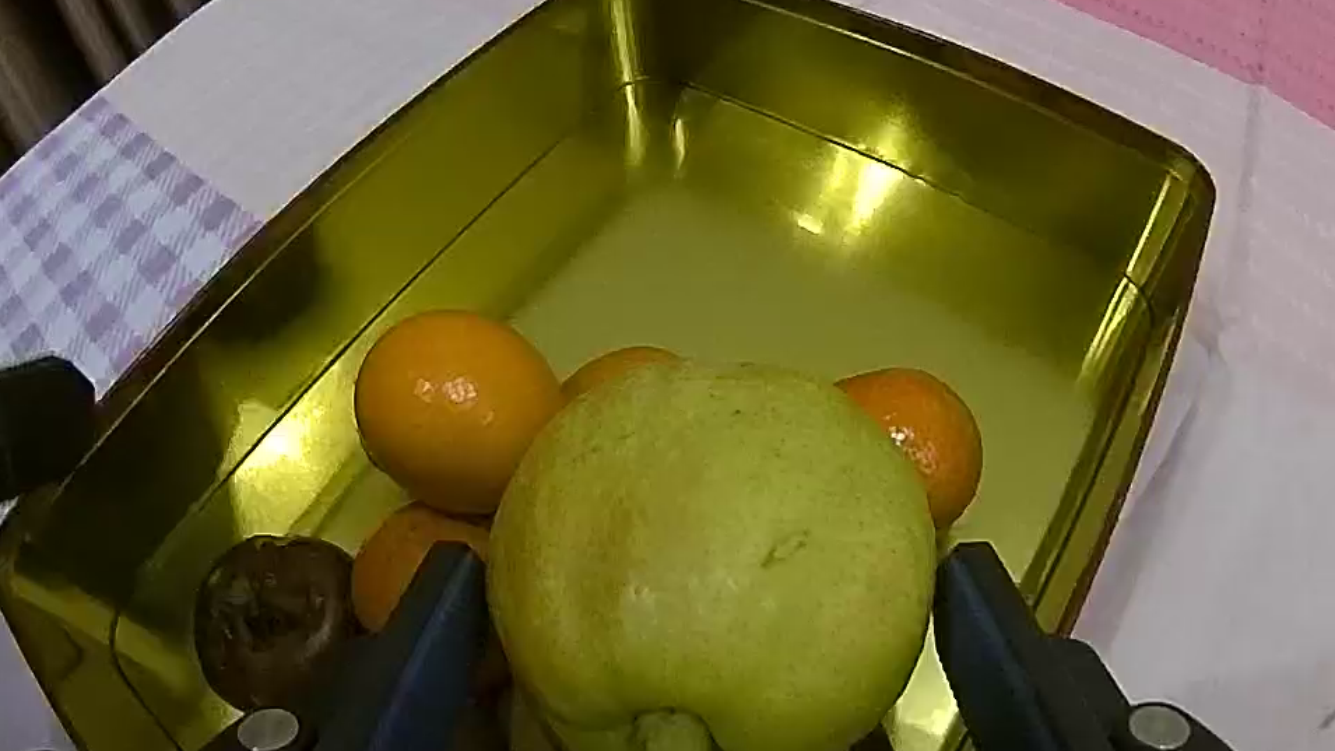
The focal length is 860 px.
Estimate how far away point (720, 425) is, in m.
0.10
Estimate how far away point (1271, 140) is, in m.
0.24
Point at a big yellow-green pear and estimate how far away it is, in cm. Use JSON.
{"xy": [709, 562], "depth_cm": 9.1}
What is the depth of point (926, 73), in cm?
20.2
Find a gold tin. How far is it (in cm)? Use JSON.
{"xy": [694, 158], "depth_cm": 24.0}
